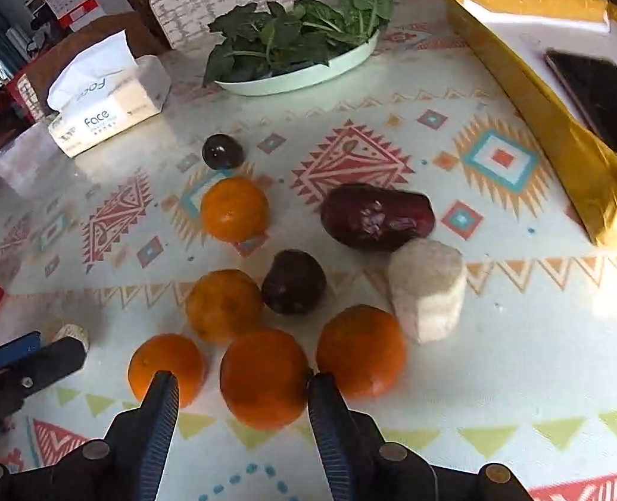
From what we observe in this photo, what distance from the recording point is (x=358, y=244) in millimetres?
160

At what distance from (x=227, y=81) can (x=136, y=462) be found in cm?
31.4

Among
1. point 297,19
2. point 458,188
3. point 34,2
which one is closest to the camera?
point 458,188

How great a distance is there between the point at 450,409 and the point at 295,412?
0.059 meters

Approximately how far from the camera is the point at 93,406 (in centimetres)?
15.7

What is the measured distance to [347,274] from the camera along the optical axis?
0.169m

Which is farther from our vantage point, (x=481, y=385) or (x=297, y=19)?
(x=297, y=19)

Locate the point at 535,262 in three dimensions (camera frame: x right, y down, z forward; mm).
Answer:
(106, 3, 145)

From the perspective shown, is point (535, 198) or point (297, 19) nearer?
point (535, 198)

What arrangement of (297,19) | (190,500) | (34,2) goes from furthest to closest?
1. (34,2)
2. (297,19)
3. (190,500)

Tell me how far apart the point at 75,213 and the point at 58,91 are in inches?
7.41

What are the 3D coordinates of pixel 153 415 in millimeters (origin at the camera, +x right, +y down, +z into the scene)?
(-39, 43, 81)

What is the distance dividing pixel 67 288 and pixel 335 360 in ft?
0.694

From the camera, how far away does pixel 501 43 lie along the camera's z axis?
0.189 meters

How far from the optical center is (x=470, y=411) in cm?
11.7

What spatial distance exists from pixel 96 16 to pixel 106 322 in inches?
105.96

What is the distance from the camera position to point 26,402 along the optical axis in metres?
0.169

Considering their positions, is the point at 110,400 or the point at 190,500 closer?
the point at 190,500

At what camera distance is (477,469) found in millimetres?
103

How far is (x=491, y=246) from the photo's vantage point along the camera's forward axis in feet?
0.515

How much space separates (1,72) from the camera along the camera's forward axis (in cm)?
404.9

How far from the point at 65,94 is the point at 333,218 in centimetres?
38.7

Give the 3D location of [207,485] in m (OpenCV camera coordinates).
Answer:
(-0.037, 0.095, 0.121)
